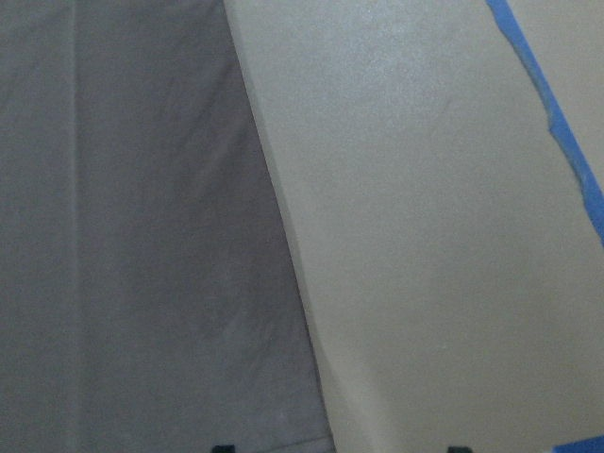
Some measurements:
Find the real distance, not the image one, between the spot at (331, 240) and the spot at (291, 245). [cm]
Around 2.2cm
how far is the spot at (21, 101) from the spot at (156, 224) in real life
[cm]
Around 14.6cm
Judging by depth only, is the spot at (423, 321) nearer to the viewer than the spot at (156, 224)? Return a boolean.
True
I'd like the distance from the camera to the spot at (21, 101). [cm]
Around 30.2cm
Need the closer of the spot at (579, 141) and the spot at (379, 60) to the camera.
The spot at (579, 141)
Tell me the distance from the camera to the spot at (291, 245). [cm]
Around 23.5cm
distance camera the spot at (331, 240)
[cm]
Around 23.1cm
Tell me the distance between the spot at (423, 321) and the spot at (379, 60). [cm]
Around 14.6cm
